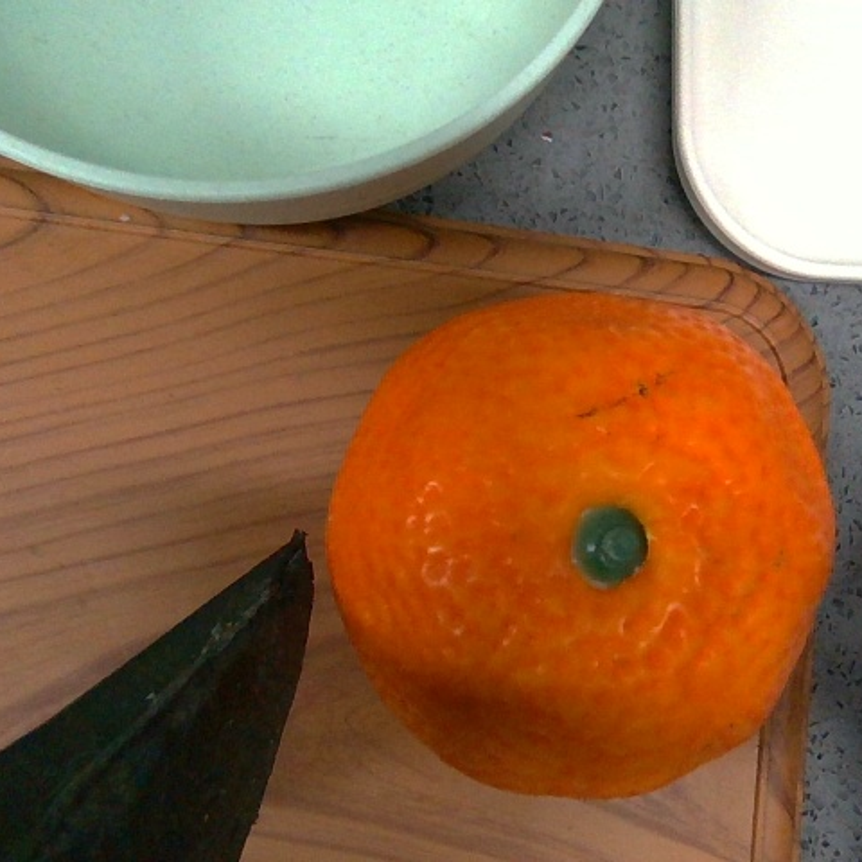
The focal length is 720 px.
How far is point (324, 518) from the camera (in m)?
0.146
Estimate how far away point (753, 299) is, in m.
0.161
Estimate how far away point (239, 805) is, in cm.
8.2
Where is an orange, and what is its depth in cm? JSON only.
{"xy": [575, 541], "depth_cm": 7.9}
